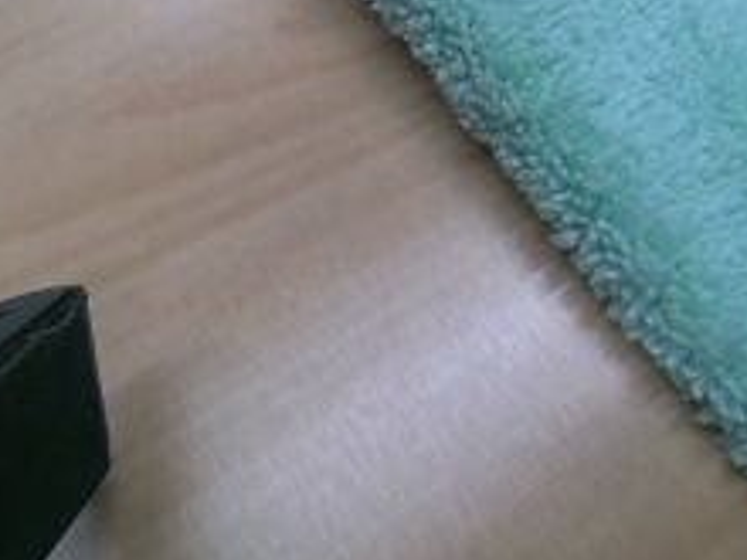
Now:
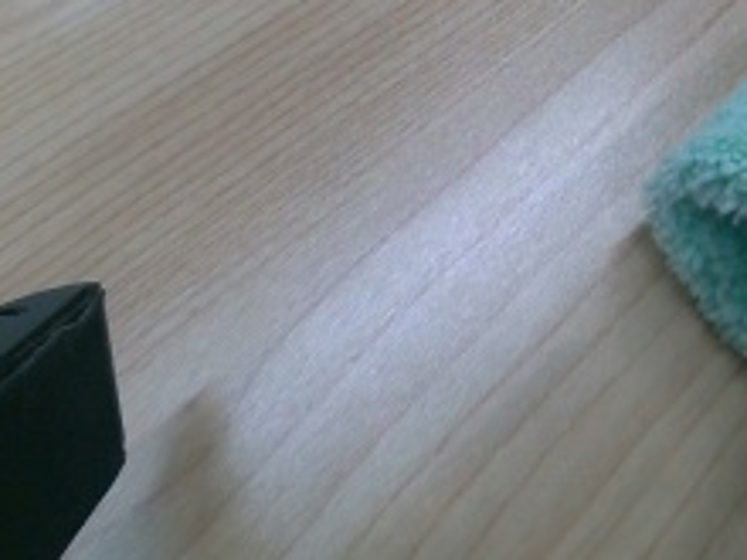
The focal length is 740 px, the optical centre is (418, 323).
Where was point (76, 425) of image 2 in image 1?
on the gripper
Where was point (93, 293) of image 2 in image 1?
on the gripper
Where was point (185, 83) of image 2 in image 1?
[301, 389]
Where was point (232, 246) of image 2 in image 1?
out of view
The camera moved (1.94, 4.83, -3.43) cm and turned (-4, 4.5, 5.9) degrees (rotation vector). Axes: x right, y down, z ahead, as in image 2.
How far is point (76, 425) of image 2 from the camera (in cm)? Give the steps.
Same point in image 1: it moves with the camera, so can't triangulate
Estimated depth ≈ 8.1 cm
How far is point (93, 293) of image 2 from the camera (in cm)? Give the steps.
Same point in image 1: it moves with the camera, so can't triangulate
Estimated depth ≈ 8.6 cm
